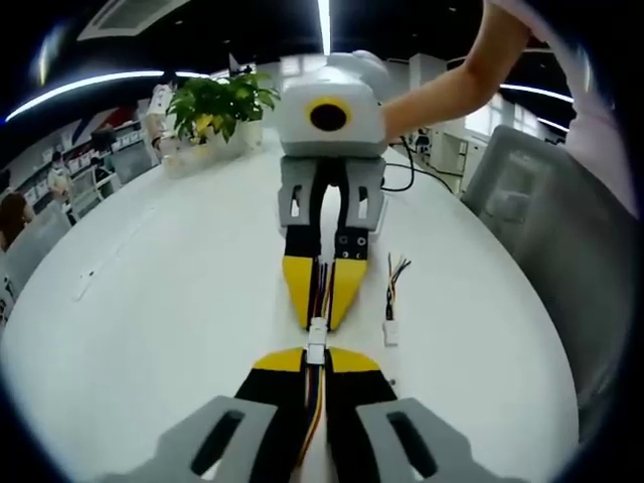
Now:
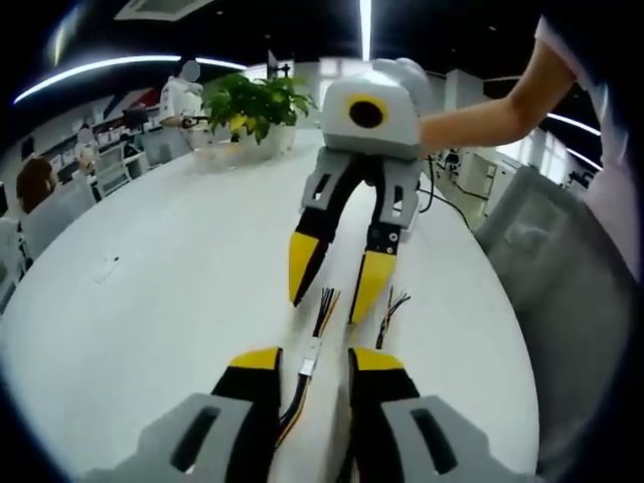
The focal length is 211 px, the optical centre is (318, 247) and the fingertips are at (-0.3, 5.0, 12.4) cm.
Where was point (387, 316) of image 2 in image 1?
[391, 284]
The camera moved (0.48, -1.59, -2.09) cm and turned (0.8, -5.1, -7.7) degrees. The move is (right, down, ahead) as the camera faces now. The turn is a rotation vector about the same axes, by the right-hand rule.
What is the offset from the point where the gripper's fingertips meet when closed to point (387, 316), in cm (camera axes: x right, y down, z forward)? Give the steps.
Match in image 1: (391, 284)
Lens distortion: too large to triangulate
Estimated depth ≈ 18.3 cm
Right of the camera ≈ 6.5 cm
Down from the camera ≈ 6.5 cm
From the fingertips = (right, down, depth) - fingertips = (6.5, 6.5, 18.3) - (-0.3, 5.0, 12.4) = (6.8, 1.5, 5.9) cm
If I closed now, would that point be between the fingertips? no
